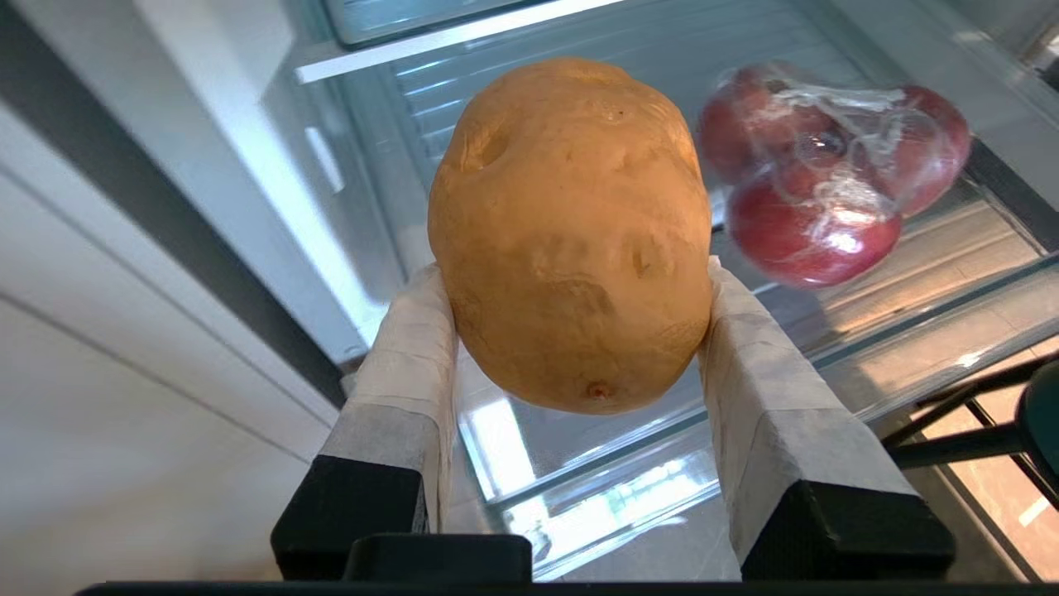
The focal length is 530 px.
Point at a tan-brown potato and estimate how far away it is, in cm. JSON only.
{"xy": [571, 232], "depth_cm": 9.3}
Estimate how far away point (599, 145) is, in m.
0.097
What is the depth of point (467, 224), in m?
0.100
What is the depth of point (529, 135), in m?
0.099
